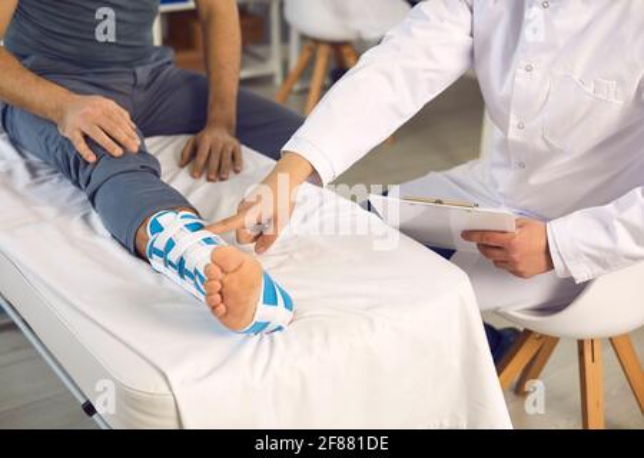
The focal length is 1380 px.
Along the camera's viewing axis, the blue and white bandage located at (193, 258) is 192 cm out.
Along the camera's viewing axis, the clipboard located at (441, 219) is 212 cm out.
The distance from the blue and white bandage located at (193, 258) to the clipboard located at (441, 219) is 41 cm.
